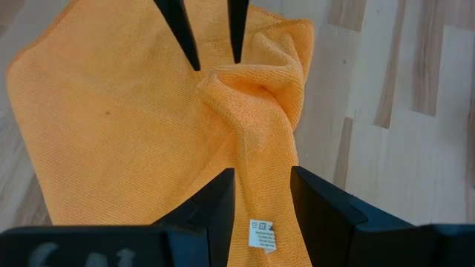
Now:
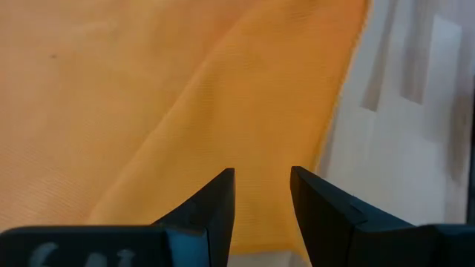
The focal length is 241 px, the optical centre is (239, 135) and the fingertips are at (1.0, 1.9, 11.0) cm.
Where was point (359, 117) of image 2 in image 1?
[372, 134]
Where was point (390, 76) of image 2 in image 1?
[401, 92]
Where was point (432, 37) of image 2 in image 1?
[441, 49]
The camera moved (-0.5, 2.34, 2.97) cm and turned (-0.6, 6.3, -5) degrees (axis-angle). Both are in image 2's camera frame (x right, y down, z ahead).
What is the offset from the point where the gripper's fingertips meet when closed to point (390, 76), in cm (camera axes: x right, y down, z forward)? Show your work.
In image 1: (401, 92)
Lens distortion: small
With the camera's turn undone = (401, 92) rotated by (0.6, -6.3, 5) degrees = (368, 105)
Shift in y = 105 − 76 = 29 px
Pixels from centre = 105 − 135 = -30 px
Depth = (focal length × move down − pixels from centre × move ahead) / shift = (241 × 2.34 − (-30) × 2.97) / 29 = (563.94 − (-89.1)) / 29 = 653.04 / 29 = 22.5 cm
Right of the camera ≈ 14.3 cm
Down from the camera ≈ -5.6 cm
From the fingertips = (right, down, depth) − fingertips = (14.3, -5.6, 22.5) − (1.0, 1.9, 11.0) = (13.3, -7.5, 11.5) cm
Between the fingers? no
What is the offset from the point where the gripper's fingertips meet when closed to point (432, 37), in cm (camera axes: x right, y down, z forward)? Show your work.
In image 1: (441, 49)
Lens distortion: small
With the camera's turn undone = (441, 49) rotated by (0.6, -6.3, 5) degrees = (406, 69)
Shift in y = 69 − 37 = 32 px
Pixels from centre = 69 − 135 = -66 px
Depth = (focal length × move down − pixels from centre × move ahead) / shift = (241 × 2.34 − (-66) × 2.97) / 32 = (563.94 − (-196.02)) / 32 = 759.96 / 32 = 23.7 cm
Right of the camera ≈ 19.2 cm
Down from the camera ≈ -9.9 cm
From the fingertips = (right, down, depth) − fingertips = (19.2, -9.9, 23.7) − (1.0, 1.9, 11.0) = (18.2, -11.8, 12.7) cm
Between the fingers? no
